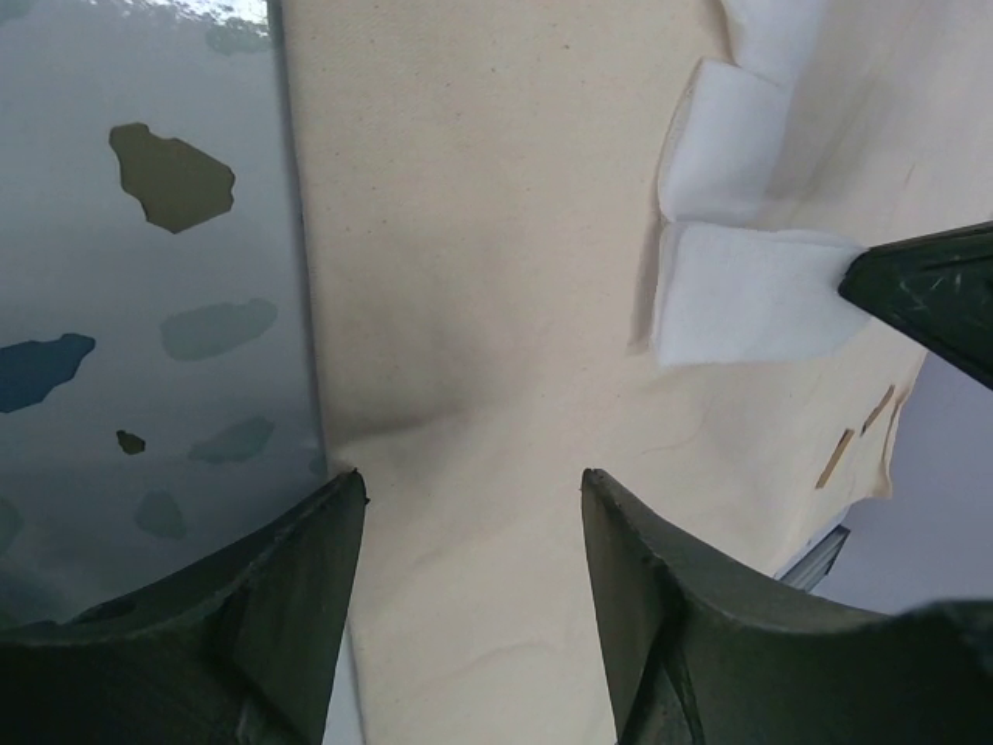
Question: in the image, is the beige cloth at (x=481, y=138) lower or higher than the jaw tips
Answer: Higher

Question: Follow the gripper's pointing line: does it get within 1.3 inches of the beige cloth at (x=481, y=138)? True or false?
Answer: False

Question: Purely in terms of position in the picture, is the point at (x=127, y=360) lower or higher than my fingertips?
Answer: Higher

